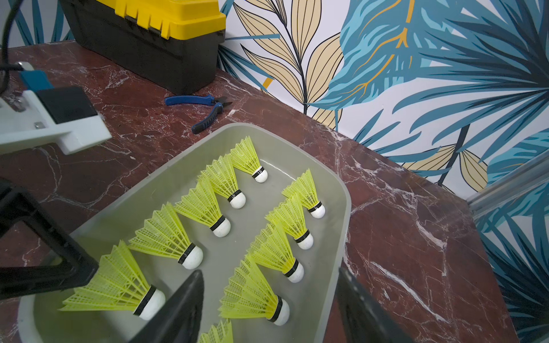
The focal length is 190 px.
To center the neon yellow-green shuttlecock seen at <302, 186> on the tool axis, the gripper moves 0.052m to the right and 0.082m down.
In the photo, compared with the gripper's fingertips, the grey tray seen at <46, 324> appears lower.
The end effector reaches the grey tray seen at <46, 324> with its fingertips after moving 0.182m to the left, 0.088m down and 0.023m forward.
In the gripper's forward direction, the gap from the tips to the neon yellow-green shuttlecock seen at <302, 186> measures 0.217m.
